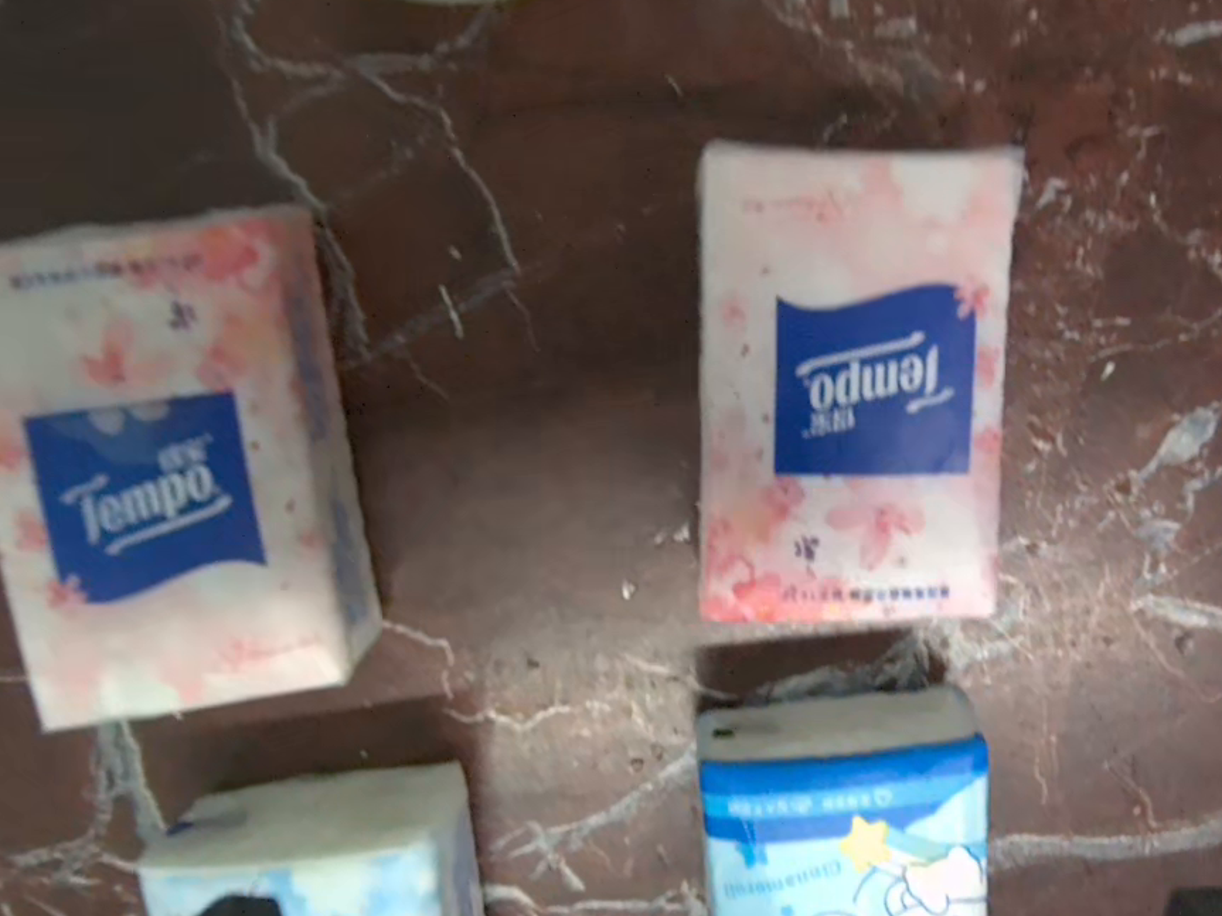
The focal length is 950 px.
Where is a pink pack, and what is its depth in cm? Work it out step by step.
Position in the image: (142, 365)
Edges: (119, 228), (200, 706)
Span in pixels = sqrt((200 - 119)^2 + (706 - 228)^2) = 485 px
True span: about 7.3 cm
Distance from the camera = focal length * true span / span in pixels = 950 * 7.3 / 485 = 14.3 cm
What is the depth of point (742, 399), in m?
0.155
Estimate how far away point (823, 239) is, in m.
0.151
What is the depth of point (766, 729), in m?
0.179
